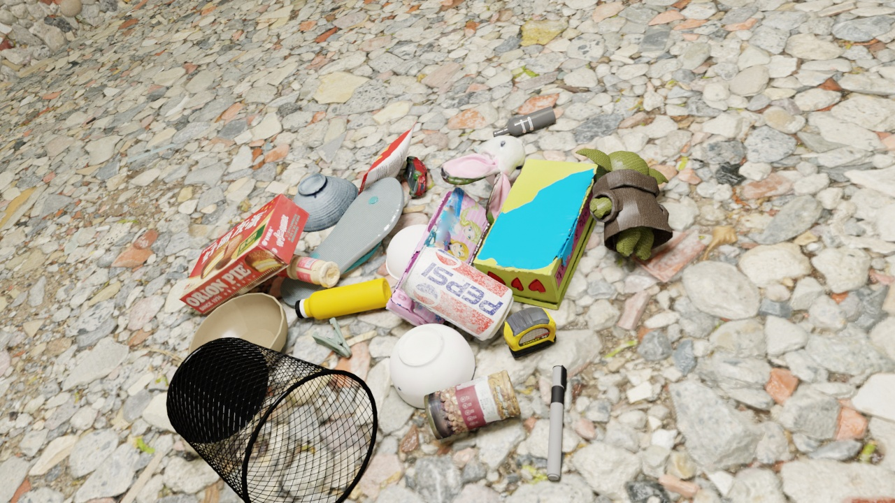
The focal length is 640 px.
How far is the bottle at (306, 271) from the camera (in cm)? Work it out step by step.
Edge pixels: (289, 264), (339, 278)
True span ≈ 8.1 cm
Span in the image = √((339 − 289)² + (278 − 264)²) = 52 px
Distance from the camera = focal length × true span ÷ span in the image = 640 × 8.1 ÷ 52 = 99.7 cm
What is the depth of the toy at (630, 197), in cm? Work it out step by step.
Edge pixels: (624, 150), (624, 256)
True span ≈ 14.5 cm
Span in the image = 256 − 150 = 106 px
Distance from the camera = focal length × true span ÷ span in the image = 640 × 14.5 ÷ 106 = 87.5 cm
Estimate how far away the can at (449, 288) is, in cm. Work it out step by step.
Edge pixels: (412, 265), (504, 319)
True span ≈ 14.1 cm
Span in the image = √((504 − 412)² + (319 − 265)²) = 107 px
Distance from the camera = focal length × true span ÷ span in the image = 640 × 14.1 ÷ 107 = 84.3 cm
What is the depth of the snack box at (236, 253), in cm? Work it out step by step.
Edge pixels: (183, 301), (307, 213)
True span ≈ 24.2 cm
Span in the image = √((307 − 183)² + (301 − 213)²) = 152 px
Distance from the camera = focal length × true span ÷ span in the image = 640 × 24.2 ÷ 152 = 101.9 cm
